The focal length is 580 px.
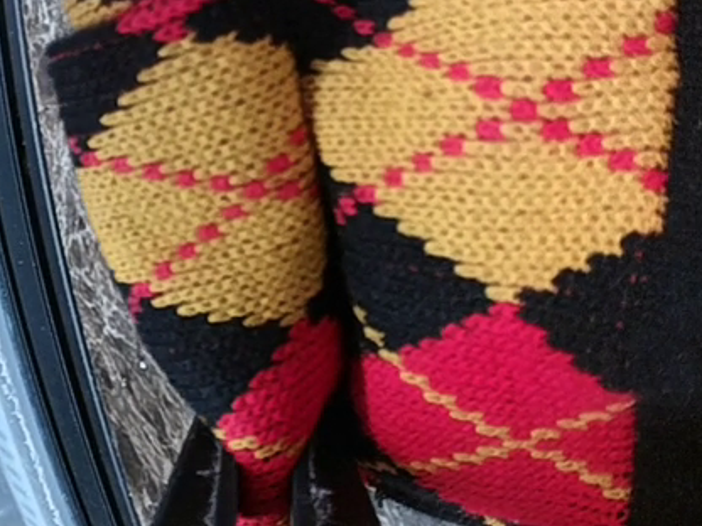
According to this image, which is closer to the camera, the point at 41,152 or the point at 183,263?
the point at 183,263

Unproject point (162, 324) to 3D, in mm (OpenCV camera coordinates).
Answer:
(-22, 7, 66)

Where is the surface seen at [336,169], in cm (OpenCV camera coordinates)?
(-0.1, -1.0, 6.2)

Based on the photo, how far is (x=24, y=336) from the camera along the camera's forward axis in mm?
178

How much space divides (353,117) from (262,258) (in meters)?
0.018

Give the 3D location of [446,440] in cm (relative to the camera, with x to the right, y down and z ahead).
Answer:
(1.2, 2.1, 6.6)

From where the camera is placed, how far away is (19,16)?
0.413 ft

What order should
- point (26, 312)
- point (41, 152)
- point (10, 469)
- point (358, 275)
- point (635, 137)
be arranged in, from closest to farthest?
point (635, 137)
point (358, 275)
point (41, 152)
point (26, 312)
point (10, 469)

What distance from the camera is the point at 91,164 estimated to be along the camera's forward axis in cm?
6.0

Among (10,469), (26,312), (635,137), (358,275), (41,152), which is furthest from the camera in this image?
(10,469)

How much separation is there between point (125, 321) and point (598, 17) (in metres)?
0.121

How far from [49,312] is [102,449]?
46mm

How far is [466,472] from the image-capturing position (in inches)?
2.64

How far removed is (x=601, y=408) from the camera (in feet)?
0.180

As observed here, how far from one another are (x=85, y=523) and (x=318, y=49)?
0.215 metres

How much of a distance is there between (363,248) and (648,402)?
0.035 m

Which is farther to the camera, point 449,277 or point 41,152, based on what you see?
point 41,152

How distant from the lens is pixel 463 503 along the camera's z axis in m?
0.070

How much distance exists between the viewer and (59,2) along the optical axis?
113mm

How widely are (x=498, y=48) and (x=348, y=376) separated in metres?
0.045

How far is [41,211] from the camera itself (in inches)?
5.61

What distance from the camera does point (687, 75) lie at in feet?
0.137
